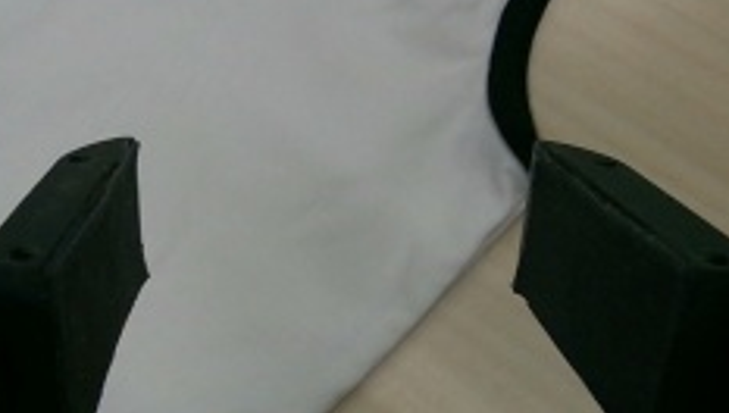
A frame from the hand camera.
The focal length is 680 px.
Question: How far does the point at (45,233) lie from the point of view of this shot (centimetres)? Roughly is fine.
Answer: Around 7 centimetres

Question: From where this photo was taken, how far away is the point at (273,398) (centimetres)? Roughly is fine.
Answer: Around 18 centimetres

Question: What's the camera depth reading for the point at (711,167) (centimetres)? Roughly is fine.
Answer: Around 22 centimetres

